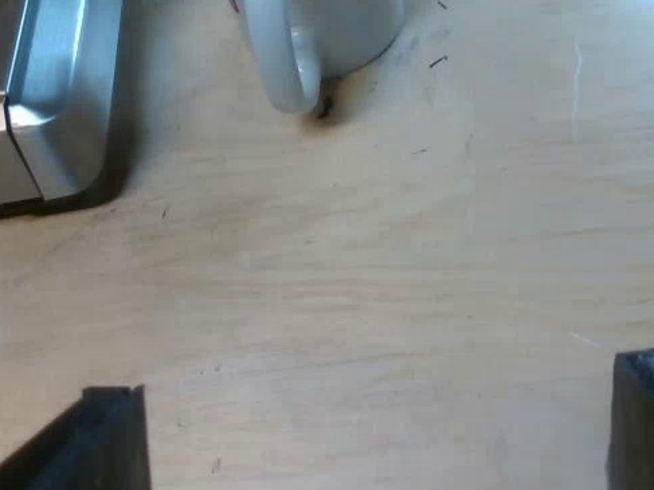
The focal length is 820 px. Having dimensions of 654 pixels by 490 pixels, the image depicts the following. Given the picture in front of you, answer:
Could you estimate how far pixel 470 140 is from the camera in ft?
1.150

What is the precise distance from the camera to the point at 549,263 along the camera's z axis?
311 mm

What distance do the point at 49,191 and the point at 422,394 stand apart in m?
0.181

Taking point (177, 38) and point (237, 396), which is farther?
point (177, 38)

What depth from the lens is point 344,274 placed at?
0.327 metres

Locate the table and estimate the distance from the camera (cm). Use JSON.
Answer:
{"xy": [455, 270], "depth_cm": 31.8}

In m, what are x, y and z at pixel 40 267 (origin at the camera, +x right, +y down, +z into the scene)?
(-0.123, 0.010, 0.359)

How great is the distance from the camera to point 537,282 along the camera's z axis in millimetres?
308

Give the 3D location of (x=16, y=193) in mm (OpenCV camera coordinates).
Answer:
(-132, -22, 357)

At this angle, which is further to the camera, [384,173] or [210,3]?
[210,3]

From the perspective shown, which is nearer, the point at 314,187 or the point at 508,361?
the point at 508,361

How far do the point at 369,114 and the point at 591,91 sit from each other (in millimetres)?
97

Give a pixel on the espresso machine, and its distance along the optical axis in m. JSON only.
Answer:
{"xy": [66, 57], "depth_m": 0.351}

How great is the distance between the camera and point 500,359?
29.5cm

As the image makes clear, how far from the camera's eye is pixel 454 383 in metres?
0.293

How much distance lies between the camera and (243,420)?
0.990 feet

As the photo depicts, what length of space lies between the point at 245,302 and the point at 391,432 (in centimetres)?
8.1

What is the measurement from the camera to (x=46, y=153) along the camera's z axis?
342 millimetres

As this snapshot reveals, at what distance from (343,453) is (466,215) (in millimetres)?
108
